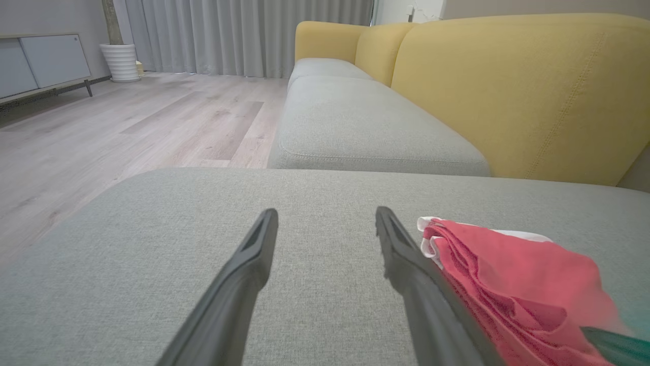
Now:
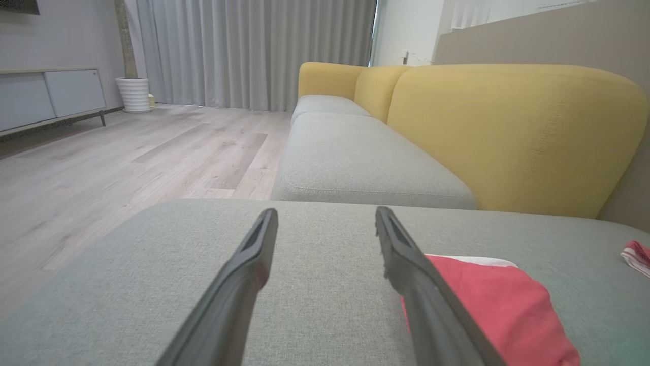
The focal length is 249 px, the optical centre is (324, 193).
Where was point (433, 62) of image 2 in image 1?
[442, 18]
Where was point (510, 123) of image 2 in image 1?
[533, 80]
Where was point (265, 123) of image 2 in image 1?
[261, 90]
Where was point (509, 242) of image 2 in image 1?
[536, 212]
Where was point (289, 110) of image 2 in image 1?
[285, 76]
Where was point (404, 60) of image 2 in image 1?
[409, 17]
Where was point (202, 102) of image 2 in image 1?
[193, 70]
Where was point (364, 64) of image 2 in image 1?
[366, 23]
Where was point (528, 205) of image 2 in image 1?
[547, 172]
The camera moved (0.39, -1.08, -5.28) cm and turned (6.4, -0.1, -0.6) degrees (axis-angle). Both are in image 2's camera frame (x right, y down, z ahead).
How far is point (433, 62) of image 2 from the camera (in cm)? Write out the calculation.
Match in image 1: (442, 18)
Lens distortion: small
With the camera's turn undone = (442, 18) rotated by (-6.4, 0.1, 0.6) degrees = (436, 58)
Shift in y = 58 - 62 = -4 px, too small to triangulate
Depth ≈ 168.4 cm
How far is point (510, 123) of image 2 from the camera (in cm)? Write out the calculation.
Match in image 1: (533, 80)
Lens distortion: too large to triangulate
Depth ≈ 63.2 cm
